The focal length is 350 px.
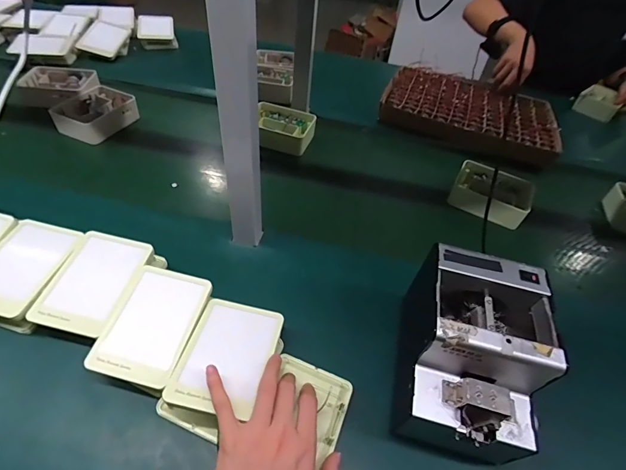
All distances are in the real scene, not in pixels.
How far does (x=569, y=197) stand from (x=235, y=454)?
0.81 m

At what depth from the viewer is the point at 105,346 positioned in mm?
407

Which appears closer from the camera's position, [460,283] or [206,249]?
[460,283]

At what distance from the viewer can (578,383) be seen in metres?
0.80

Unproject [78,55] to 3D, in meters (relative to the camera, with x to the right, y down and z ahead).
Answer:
(-0.626, -0.478, 0.943)

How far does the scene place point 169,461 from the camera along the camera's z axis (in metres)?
0.38

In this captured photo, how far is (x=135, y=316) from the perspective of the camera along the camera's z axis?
1.423 ft

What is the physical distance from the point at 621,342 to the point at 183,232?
0.88 meters

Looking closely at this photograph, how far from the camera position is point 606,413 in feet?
2.57

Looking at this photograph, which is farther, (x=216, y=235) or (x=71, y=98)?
(x=71, y=98)

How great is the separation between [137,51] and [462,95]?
0.91 meters

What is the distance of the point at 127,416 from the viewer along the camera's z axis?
0.41 meters

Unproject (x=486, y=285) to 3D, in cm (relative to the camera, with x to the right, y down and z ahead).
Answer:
(19.3, 5.6, 39.4)

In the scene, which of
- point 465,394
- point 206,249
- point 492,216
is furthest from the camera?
point 492,216

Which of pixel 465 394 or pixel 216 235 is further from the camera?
pixel 216 235

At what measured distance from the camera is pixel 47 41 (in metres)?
0.92

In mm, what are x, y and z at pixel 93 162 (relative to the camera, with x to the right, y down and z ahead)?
(-431, -142, 694)

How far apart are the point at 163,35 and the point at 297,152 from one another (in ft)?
2.02

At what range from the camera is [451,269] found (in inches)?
15.42

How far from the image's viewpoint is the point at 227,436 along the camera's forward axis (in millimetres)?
332

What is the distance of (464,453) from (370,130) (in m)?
0.69

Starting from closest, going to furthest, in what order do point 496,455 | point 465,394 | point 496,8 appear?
point 465,394, point 496,455, point 496,8
